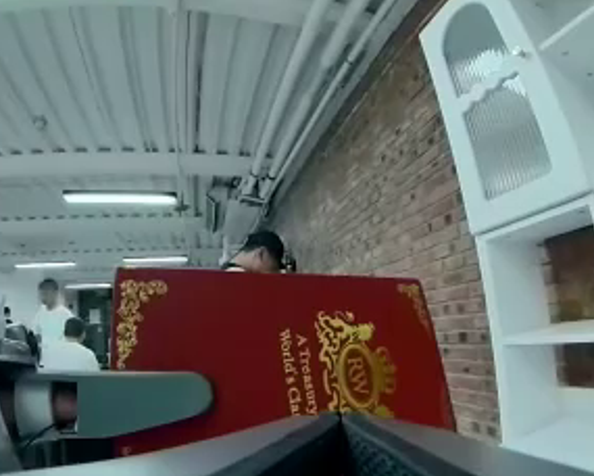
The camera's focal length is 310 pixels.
Give the pixel coordinates of the red book. Answer "null" if you can't see it.
(271, 349)

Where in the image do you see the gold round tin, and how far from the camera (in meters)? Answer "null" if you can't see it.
null

Would you say the spot at pixel (251, 97) is behind the spot at pixel (163, 147), depth-wise, from the camera's view? Answer yes or no.
No

